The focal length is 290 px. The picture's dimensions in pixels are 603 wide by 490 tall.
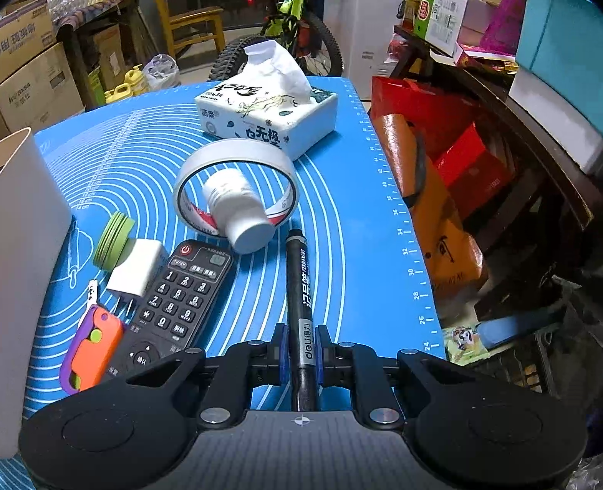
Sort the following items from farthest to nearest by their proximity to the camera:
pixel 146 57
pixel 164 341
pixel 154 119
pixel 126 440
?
pixel 146 57, pixel 154 119, pixel 164 341, pixel 126 440

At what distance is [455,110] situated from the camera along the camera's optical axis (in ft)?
2.410

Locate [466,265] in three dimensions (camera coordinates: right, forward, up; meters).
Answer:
(0.344, 0.529, -0.037)

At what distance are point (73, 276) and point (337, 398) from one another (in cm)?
24.8

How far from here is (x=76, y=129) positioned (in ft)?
1.219

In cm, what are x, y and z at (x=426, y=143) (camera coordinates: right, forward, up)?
(40.1, 82.6, 33.4)

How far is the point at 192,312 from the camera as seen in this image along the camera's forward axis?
170mm

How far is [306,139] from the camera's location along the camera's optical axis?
274 millimetres

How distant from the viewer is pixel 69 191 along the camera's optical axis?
0.273 meters

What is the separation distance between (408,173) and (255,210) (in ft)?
1.219

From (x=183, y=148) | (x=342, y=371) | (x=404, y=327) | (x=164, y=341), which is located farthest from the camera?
(x=183, y=148)

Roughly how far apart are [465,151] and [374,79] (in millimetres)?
459

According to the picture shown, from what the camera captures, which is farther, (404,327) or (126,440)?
(404,327)

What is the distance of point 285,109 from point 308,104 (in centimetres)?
2.5

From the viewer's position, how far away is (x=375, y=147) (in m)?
0.304

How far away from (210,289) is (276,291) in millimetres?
47

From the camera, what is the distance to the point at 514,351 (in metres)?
0.395

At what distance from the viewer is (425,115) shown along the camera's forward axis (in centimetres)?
78.1

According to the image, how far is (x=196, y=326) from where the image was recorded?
0.166 meters

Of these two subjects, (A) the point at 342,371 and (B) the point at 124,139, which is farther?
(B) the point at 124,139

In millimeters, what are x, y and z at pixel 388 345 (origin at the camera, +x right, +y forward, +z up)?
(59, 179, -66)

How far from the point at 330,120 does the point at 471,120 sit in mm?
722
